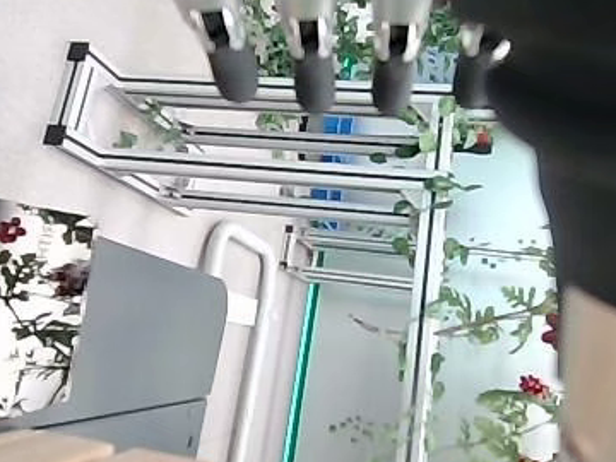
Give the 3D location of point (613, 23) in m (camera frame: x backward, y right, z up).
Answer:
(-0.051, 0.030, 0.021)

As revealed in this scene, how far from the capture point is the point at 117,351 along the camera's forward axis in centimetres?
43.3

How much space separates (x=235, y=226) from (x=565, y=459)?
1514mm

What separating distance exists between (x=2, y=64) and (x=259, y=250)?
3.395 ft

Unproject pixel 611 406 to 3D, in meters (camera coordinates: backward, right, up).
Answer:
(-0.072, 0.044, -0.026)

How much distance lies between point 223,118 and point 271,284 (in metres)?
0.645

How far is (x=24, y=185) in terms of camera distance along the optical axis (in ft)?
2.952

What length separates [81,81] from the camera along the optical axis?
0.971 m

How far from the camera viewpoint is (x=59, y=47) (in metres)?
0.958

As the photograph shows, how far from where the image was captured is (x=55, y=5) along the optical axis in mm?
946

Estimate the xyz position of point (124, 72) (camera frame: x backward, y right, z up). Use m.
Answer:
(-1.068, -0.336, 0.292)

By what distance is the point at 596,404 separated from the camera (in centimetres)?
7.4

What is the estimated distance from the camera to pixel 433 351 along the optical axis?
80.5 cm

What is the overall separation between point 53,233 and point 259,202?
0.827m

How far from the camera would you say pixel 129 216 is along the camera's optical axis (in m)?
1.145

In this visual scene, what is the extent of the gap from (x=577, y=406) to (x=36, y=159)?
0.974 meters

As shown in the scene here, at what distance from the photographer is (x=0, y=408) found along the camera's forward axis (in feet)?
1.045
